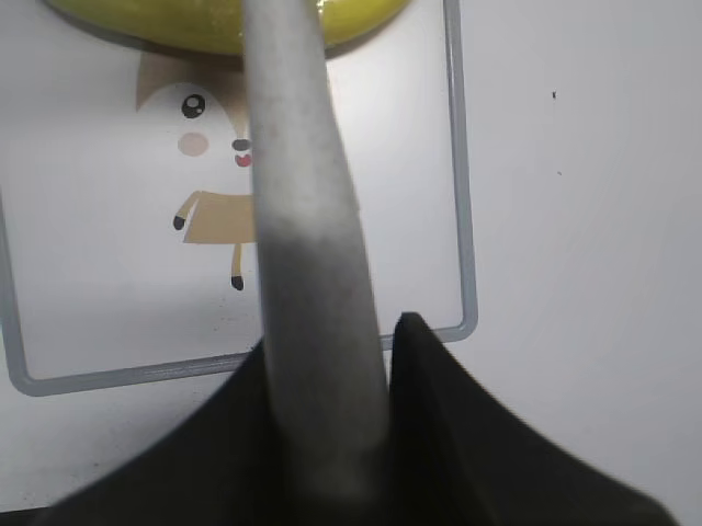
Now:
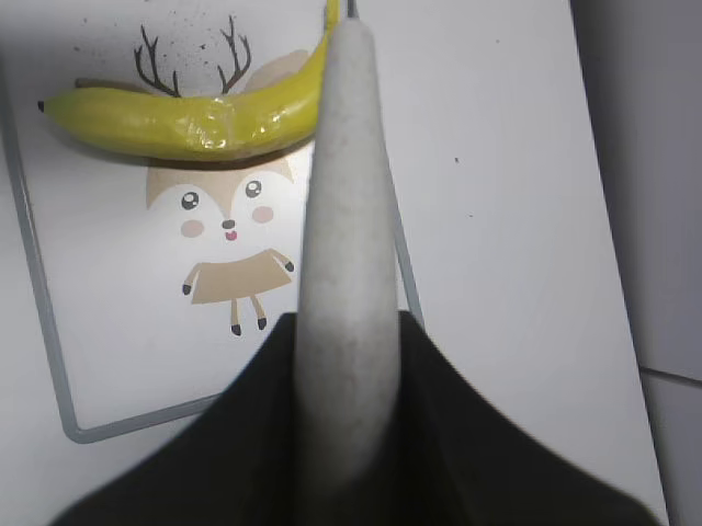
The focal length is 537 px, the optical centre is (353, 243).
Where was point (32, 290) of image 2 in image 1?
out of view
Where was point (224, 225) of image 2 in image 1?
[235, 145]
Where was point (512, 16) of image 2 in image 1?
out of view
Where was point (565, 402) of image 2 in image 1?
[636, 424]
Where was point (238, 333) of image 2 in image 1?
[239, 288]
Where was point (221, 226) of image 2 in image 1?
[231, 146]
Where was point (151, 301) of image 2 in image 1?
[132, 233]
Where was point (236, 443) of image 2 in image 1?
on the gripper
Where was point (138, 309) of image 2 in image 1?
[114, 240]
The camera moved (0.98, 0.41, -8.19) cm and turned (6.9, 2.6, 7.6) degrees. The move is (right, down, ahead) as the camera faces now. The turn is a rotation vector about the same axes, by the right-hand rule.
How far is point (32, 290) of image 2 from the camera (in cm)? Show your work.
Same point in image 1: out of view, so can't triangulate
Depth ≈ 32.0 cm
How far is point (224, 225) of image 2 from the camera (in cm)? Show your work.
Same point in image 1: (235, 145)
Lens distortion: small
With the camera's turn undone = (235, 145) rotated by (-6.9, -2.6, -7.6) degrees = (203, 228)
Shift in x = 203 - 224 = -21 px
Pixels from centre = 203 - 353 = -150 px
Depth = (focal length · move right - pixels from centre · move ahead) / shift = (537 · 0.98 - (-150) · (-8.19)) / (-21) = (526.26 - 1228.5) / (-21) = -702.24 / (-21) = 33.4 cm
